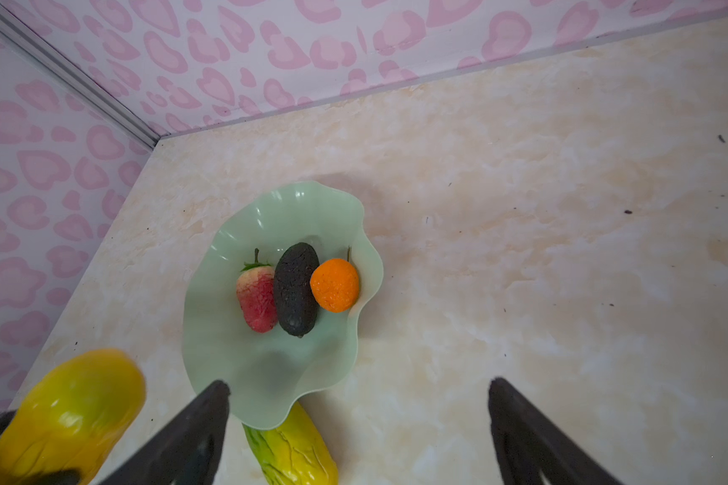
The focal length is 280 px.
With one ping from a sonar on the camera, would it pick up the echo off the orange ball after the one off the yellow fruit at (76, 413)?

yes

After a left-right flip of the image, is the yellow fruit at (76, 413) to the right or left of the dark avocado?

right

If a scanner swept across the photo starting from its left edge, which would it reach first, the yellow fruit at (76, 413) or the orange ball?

the yellow fruit

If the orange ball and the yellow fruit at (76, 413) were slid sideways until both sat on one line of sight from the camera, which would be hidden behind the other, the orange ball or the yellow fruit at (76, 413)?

the orange ball

